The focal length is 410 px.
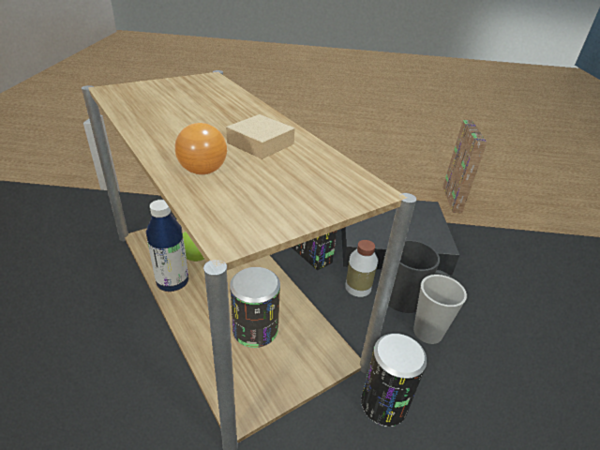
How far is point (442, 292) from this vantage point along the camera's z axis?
685 millimetres

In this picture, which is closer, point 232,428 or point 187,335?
point 232,428

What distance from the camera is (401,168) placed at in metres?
2.496

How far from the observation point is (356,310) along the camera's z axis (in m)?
0.737

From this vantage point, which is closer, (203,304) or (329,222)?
(329,222)

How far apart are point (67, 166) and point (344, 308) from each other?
6.924ft

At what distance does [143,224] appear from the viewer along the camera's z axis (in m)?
0.902

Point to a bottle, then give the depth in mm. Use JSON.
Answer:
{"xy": [166, 248], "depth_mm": 679}

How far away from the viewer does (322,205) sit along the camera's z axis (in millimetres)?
435

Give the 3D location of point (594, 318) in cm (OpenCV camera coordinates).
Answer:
(53.8, 17.0, 75.7)

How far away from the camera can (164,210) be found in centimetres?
65.4

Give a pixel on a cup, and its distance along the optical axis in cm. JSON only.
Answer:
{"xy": [434, 312], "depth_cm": 63.7}

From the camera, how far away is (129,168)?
90.75 inches

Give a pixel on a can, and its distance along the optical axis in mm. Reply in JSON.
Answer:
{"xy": [393, 379], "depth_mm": 504}

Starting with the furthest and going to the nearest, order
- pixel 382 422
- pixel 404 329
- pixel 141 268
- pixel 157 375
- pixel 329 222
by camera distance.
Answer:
pixel 141 268 > pixel 404 329 > pixel 157 375 > pixel 382 422 > pixel 329 222

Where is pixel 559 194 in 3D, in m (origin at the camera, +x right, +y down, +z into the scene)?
(1.470, -0.173, 2.352)

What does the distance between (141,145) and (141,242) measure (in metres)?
0.367

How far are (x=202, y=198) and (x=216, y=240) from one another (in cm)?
7.4

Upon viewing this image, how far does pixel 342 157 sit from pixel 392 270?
0.510 ft

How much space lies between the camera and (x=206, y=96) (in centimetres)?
67.7
